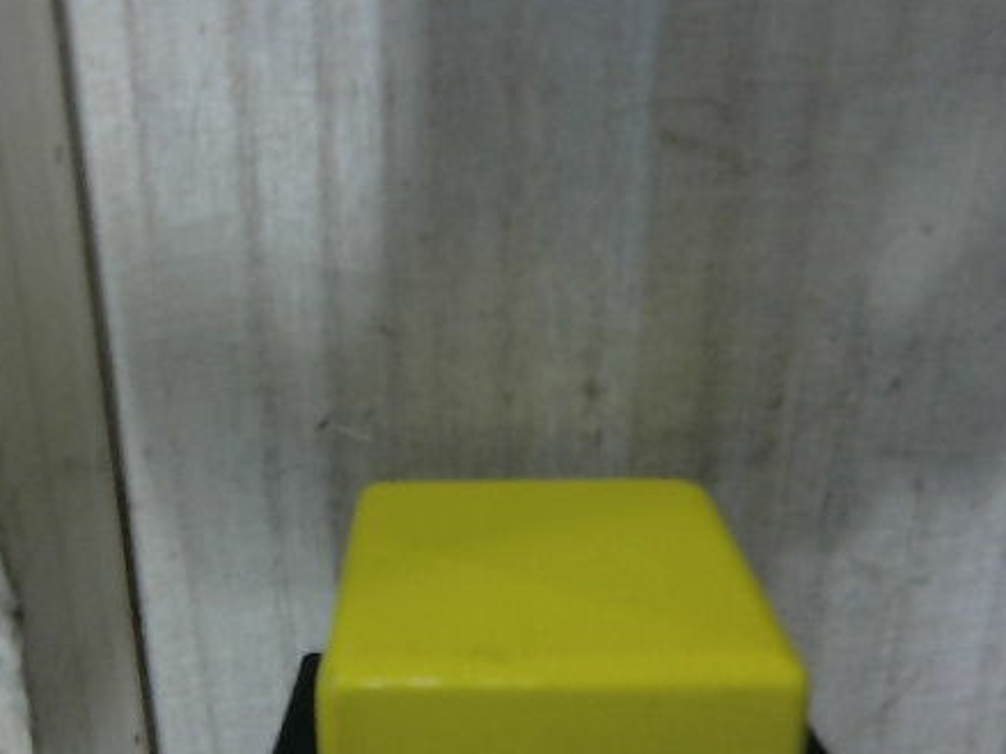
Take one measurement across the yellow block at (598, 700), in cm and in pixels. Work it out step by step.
True size ≈ 4.9 cm
Endpoints: (319, 700), (803, 700)
Size in the image = 803 − 319 = 484 px
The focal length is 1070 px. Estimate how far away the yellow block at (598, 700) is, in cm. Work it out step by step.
Distance = focal length × true size ÷ size in the image = 1070 × 4.9 ÷ 484 = 10.8 cm
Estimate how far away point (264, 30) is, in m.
0.143
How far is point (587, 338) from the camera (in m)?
0.158
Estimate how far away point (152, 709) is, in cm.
18.5
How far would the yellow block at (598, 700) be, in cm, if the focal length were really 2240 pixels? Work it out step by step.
Distance = focal length × true size ÷ size in the image = 2240 × 4.9 ÷ 484 = 22.7 cm
